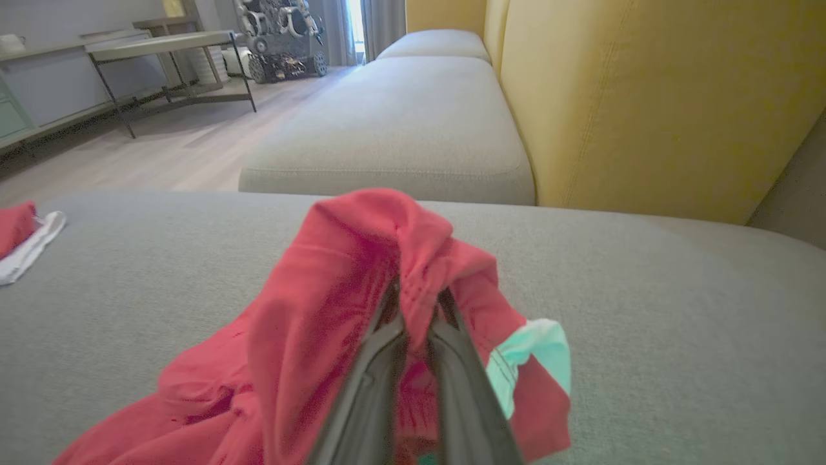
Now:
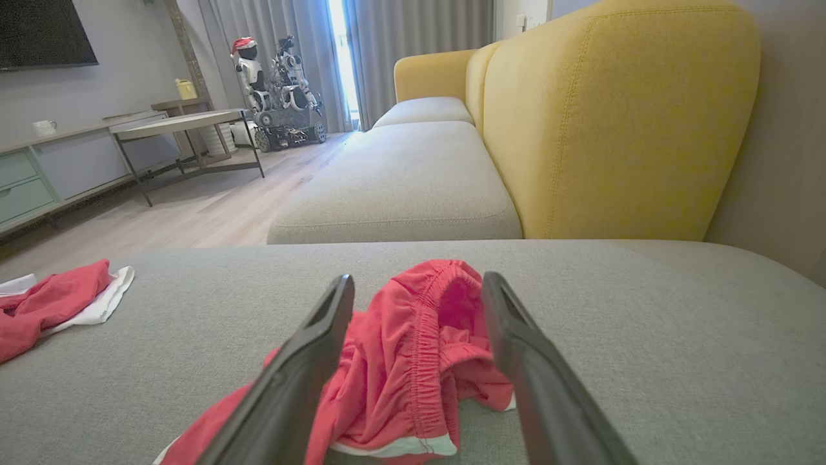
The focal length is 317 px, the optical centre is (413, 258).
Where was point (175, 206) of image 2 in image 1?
[159, 139]
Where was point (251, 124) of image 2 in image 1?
[245, 50]
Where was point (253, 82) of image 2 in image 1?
[247, 2]
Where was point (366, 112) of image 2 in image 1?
[373, 44]
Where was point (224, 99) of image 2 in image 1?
[216, 19]
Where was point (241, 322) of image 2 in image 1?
[165, 298]
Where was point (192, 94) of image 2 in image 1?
[179, 11]
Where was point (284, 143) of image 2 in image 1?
[280, 74]
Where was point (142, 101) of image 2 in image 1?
[125, 18]
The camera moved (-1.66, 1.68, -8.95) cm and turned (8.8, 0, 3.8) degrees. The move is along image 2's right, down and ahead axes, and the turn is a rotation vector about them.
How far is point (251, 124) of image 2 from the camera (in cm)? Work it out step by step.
In image 1: (245, 50)
Lens distortion: small
Without the rotation = (245, 50) rotated by (-8.8, 0, -3.8) degrees = (247, 124)
Parallax in x = 247 - 251 = -4 px, too small to triangulate
Depth by eye ≈ 324.6 cm
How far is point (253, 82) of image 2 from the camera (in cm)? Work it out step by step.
In image 1: (247, 2)
Lens distortion: too large to triangulate
Depth by eye ≈ 321.1 cm
